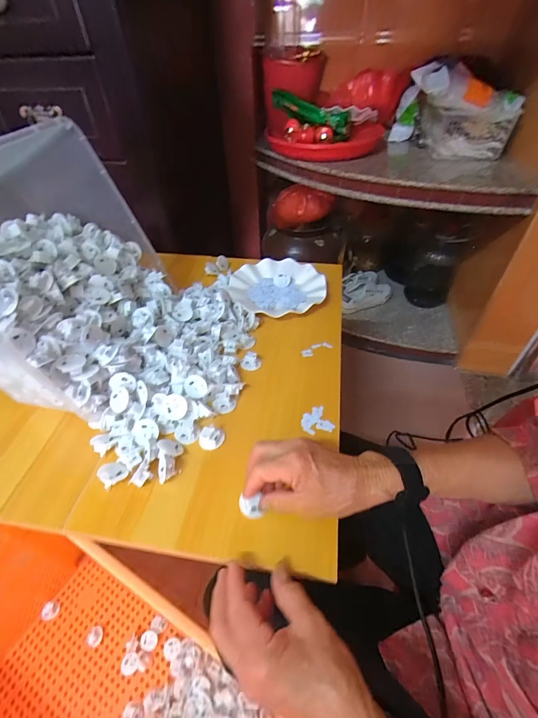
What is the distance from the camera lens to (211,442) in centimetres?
42.9

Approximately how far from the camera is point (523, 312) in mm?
974

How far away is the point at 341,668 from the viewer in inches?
9.60

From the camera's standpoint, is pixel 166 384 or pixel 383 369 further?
pixel 383 369

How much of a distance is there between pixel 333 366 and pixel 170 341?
25.8 cm

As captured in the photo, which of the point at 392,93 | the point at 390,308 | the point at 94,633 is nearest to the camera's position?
the point at 94,633

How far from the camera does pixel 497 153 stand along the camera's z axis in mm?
911

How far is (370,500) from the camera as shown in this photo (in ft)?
1.046

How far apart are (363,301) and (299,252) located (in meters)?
0.315

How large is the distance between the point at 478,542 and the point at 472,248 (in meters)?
1.131

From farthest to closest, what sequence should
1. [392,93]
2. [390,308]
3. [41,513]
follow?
[390,308], [392,93], [41,513]

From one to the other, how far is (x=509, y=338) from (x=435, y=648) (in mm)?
973

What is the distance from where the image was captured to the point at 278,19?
109.1 cm

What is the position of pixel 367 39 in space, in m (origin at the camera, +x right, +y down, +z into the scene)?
(0.331, -1.075, 1.136)

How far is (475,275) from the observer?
3.973ft

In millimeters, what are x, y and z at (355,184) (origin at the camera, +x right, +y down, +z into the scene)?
(230, -464, 895)

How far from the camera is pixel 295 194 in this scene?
114.2cm

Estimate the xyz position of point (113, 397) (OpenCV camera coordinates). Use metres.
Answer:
(-0.207, 0.051, 0.448)

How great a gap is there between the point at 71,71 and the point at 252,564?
0.899 metres

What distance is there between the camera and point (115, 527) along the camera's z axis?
362 mm

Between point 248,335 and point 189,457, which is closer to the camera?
point 189,457

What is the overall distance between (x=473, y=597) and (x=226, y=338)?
1.416 feet
